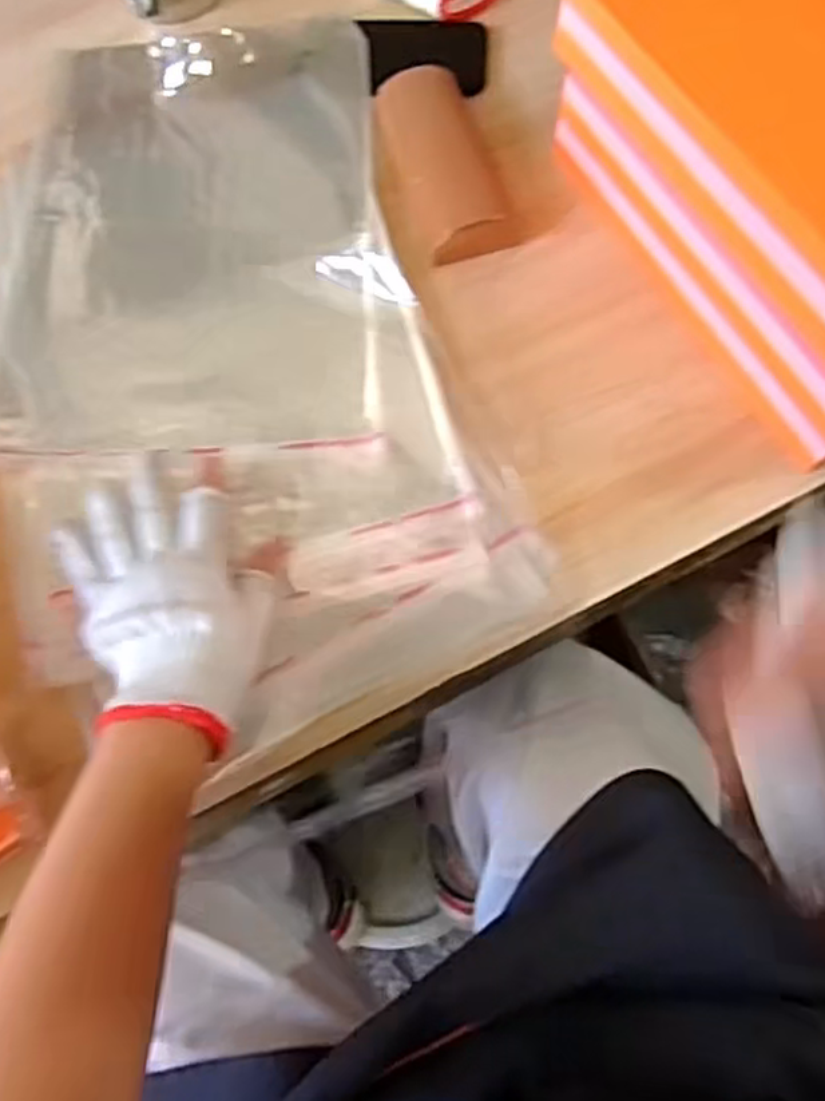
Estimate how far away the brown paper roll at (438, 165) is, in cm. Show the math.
Opposite edges: (403, 71), (477, 258)
Physical size ≈ 14.3 cm
Size in pixels = sqrt((477 - 403)^2 + (258 - 71)^2) = 201 px
Focal length ≈ 910 px
Depth = focal length * physical size / size in pixels = 910 * 14.3 / 201 = 64.7 cm
